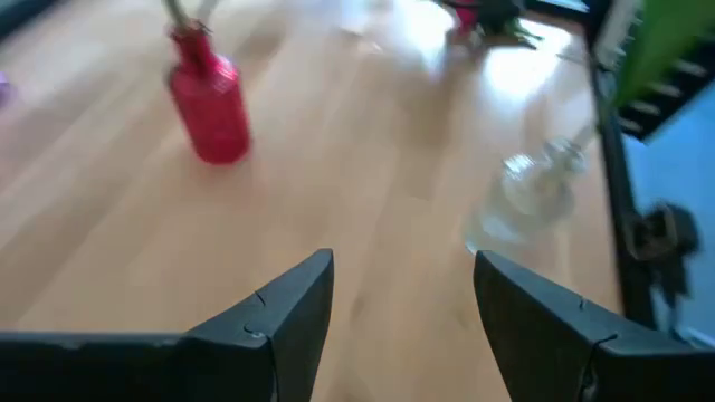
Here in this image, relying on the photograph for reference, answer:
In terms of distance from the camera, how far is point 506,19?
0.484 metres

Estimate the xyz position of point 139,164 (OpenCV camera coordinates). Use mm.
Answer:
(-215, -39, 348)

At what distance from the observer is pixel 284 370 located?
0.066 metres

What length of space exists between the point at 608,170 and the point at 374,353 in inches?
13.94

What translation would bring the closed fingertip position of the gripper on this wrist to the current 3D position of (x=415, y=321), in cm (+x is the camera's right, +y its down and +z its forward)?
(3.6, 7.9, 19.6)

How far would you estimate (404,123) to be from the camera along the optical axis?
0.428 m

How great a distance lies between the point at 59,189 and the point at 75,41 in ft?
0.725

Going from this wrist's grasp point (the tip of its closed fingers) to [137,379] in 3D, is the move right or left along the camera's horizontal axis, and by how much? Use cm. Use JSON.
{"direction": "left", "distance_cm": 3.2}

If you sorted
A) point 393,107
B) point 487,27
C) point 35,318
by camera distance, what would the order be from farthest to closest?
point 487,27
point 393,107
point 35,318

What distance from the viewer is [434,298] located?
31.9 cm

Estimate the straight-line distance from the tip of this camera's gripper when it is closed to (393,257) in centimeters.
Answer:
22.8

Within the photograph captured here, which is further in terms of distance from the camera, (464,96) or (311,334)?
(464,96)

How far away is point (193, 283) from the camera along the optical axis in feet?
0.970

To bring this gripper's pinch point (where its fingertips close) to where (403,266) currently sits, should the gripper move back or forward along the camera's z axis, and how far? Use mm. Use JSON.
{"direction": "forward", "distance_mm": 222}

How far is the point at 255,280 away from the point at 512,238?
241mm

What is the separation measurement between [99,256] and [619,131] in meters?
0.596

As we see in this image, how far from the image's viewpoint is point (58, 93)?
15.05 inches

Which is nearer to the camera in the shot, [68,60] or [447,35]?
[68,60]

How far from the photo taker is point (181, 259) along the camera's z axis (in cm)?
30.5

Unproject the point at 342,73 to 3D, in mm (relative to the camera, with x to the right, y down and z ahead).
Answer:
(-23, -168, 461)

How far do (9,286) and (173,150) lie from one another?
0.168 m

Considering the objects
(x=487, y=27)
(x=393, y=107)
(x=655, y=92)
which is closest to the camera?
(x=393, y=107)

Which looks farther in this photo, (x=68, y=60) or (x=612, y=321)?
(x=68, y=60)

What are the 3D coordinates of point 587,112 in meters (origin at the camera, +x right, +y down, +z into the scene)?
(0.301, -0.123, 0.478)

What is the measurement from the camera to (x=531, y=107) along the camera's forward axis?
1.538 feet

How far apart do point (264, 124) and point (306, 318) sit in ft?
1.158

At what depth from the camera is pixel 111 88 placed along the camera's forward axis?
0.396 metres
